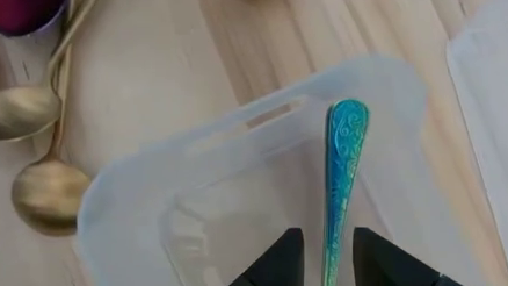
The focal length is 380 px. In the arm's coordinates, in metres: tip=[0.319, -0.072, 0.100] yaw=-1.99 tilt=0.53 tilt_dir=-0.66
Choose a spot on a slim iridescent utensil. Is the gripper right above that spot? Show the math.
Slim iridescent utensil: at (348, 116)
Going straight down, the gripper lands at: (289, 239)
Offset right in the image: about 0.022 m
Offset up in the image: about 0.058 m
Image right, in the arm's axes = (cos(yaw), sin(yaw)) = (cos(-1.99), sin(-1.99)) = (-0.407, -0.913)
Image up, in the arm's axes = (-sin(yaw), cos(yaw)) = (0.913, -0.407)
Move = offset right * image right + offset up * image up = 0.022 * (-0.407, -0.913) + 0.058 * (0.913, -0.407) = (0.044, -0.044) m
Target = tip + move = (0.319, -0.072) + (0.044, -0.044) = (0.363, -0.116) m
Length of the move = sqrt(0.044^2 + (-0.044)^2) = 0.062 m
Lined up (within 0.02 m)? 0.062 >= 0.02, so no
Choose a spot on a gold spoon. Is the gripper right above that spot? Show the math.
Gold spoon: at (17, 111)
Going straight down, the gripper lands at: (289, 239)
Offset right in the image: about -0.133 m
Offset up in the image: about 0.059 m
Image right, in the arm's axes = (cos(yaw), sin(yaw)) = (cos(-1.99), sin(-1.99)) = (-0.407, -0.913)
Image up, in the arm's axes = (-sin(yaw), cos(yaw)) = (0.913, -0.407)
Move = offset right * image right + offset up * image up = -0.133 * (-0.407, -0.913) + 0.059 * (0.913, -0.407) = (0.108, 0.097) m
Target = tip + move = (0.319, -0.072) + (0.108, 0.097) = (0.427, 0.025) m
Length of the move = sqrt(0.108^2 + 0.097^2) = 0.145 m
Lined up (within 0.02 m)? 0.145 >= 0.02, so no
